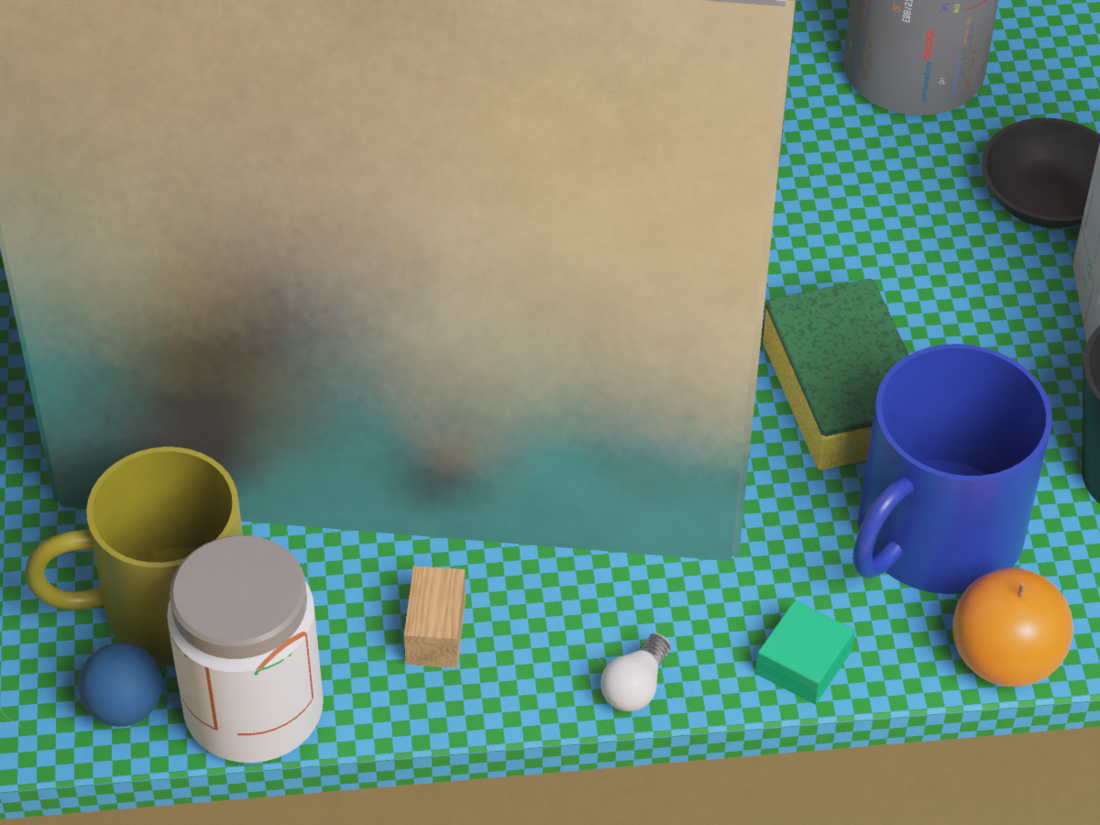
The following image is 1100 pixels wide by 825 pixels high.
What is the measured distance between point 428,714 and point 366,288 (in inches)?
9.24

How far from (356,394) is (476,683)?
0.166m

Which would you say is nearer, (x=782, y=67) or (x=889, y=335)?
(x=782, y=67)

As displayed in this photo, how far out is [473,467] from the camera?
1.485 metres

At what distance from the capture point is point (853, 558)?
1.467m

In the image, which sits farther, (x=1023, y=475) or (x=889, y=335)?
(x=889, y=335)

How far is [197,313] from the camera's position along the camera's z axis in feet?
4.620

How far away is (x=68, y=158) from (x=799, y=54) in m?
0.598

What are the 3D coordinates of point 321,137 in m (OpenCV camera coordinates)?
(-0.105, -0.127, 1.301)

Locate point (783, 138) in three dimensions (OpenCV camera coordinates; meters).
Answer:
(0.143, -0.168, 1.728)

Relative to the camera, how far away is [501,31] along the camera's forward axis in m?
1.239

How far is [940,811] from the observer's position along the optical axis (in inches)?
84.82

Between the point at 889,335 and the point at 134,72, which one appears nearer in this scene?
the point at 134,72

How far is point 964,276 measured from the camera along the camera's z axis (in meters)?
1.659

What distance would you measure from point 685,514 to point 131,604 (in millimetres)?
294

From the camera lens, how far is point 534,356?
1409 millimetres

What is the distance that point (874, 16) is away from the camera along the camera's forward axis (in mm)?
1691
